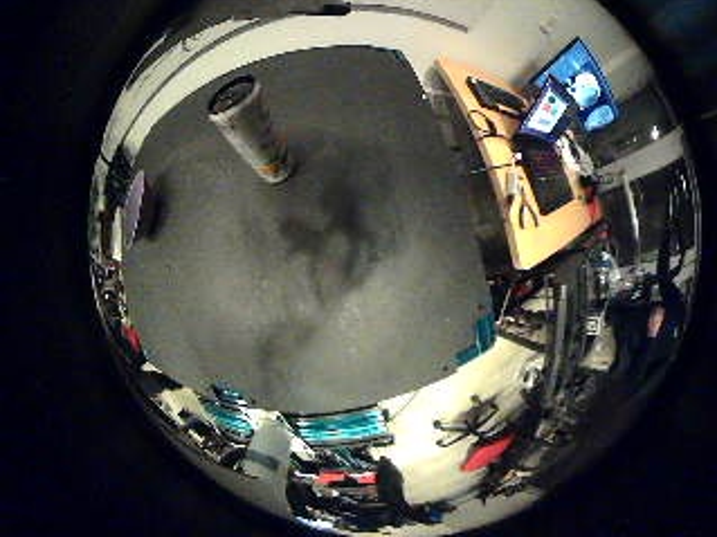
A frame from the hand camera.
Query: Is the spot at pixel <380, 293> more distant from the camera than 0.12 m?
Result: yes
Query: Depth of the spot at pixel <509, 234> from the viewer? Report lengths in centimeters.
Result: Seen from the camera, the spot at pixel <509, 234> lies at a depth of 28.8 cm.
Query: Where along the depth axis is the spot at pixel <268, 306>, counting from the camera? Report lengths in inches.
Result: Measured from the camera, the spot at pixel <268, 306> is 9.9 in away.
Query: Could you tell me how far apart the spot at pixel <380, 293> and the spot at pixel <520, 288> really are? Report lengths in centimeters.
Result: The straight-line distance between the spot at pixel <380, 293> and the spot at pixel <520, 288> is 124.7 cm.
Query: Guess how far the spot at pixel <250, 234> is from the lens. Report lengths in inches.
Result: The range from the camera to the spot at pixel <250, 234> is 9.8 in.
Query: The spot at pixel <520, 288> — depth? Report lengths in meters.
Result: The spot at pixel <520, 288> sits 0.865 m from the camera.
